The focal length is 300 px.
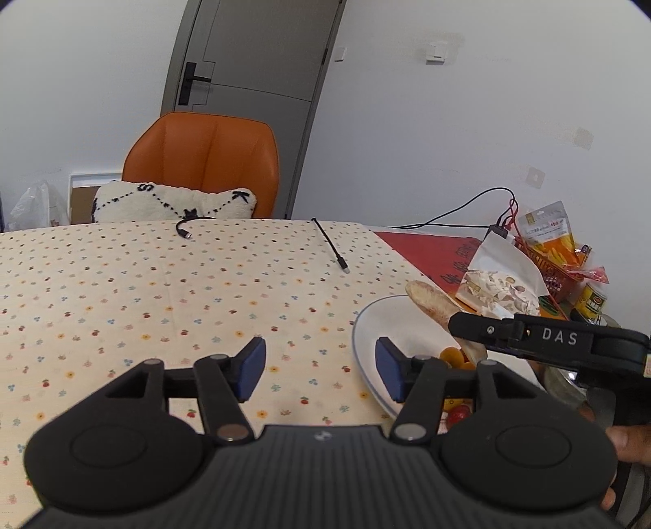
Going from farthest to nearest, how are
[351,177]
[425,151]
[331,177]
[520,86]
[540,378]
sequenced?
[331,177], [351,177], [425,151], [520,86], [540,378]

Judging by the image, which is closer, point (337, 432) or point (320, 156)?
point (337, 432)

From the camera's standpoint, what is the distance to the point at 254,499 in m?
0.04

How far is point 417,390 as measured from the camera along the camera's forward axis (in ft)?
0.26

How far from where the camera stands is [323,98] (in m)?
1.58

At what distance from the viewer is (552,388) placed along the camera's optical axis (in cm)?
26.8

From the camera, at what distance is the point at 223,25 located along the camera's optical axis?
3.680ft

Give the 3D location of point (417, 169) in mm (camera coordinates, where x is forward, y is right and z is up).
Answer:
(1083, 365, 394)

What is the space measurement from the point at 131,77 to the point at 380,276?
1558 mm

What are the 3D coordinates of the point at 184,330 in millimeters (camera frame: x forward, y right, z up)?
(257, -129, -54)

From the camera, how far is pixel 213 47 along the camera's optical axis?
1.17 metres

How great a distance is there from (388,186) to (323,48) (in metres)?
1.03

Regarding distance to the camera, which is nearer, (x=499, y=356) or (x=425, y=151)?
(x=499, y=356)

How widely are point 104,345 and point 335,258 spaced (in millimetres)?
343

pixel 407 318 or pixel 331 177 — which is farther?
pixel 331 177

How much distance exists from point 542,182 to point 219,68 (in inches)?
60.68

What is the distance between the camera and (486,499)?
0.04 meters

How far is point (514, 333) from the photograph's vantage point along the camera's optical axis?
0.14 metres

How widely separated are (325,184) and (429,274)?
1.22 metres

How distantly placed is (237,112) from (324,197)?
69.1 cm

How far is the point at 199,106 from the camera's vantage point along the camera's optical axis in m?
1.33

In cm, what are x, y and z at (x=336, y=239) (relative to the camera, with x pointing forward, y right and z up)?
(53.2, 2.5, 5.7)

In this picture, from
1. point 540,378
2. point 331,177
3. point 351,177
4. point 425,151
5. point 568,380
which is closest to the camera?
point 568,380
